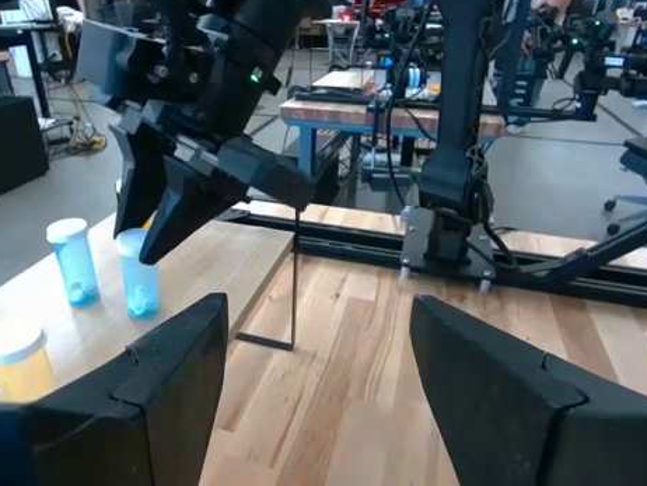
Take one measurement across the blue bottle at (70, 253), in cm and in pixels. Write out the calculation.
Physical span ≈ 6.6 cm
Opposite edges: (65, 219), (80, 306)
Apparent span = √((80 − 65)² + (306 − 219)²) = 88 px
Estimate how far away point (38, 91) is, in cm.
384.6
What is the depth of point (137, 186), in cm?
32.0
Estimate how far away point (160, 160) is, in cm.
31.8
